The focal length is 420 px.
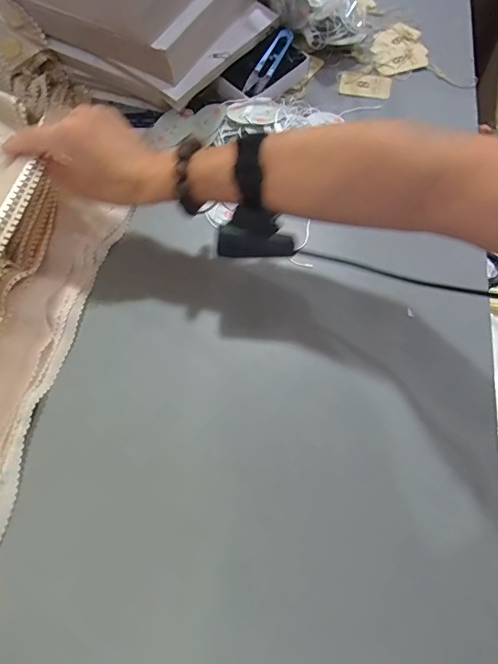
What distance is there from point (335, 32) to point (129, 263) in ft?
1.35

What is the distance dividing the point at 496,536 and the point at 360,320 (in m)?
0.21

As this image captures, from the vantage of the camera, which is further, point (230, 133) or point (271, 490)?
point (230, 133)

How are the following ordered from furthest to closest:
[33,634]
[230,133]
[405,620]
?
[230,133] → [405,620] → [33,634]

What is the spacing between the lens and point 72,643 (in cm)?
33.1

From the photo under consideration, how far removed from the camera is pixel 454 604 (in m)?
0.36

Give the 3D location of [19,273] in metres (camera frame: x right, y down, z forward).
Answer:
(-0.230, -0.059, 0.408)

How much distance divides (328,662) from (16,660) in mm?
252

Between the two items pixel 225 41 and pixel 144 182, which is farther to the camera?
pixel 225 41

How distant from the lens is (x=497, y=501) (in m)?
0.36

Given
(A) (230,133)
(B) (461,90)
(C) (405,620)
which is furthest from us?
(B) (461,90)

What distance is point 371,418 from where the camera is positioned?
0.40m

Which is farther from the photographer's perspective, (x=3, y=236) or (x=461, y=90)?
(x=461, y=90)

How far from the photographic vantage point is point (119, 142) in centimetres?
34.8

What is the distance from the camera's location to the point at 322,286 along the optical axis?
437 millimetres

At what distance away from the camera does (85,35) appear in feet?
1.55

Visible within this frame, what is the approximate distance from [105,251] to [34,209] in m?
0.09

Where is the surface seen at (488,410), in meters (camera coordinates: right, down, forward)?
(0.218, 0.072, 0.392)

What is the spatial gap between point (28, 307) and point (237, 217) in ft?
0.76

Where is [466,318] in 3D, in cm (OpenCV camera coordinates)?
(21.1, -1.4, 41.4)

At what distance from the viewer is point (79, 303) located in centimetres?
43.2

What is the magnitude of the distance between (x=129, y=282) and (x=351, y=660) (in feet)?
1.31

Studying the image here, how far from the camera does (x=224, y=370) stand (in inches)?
16.84
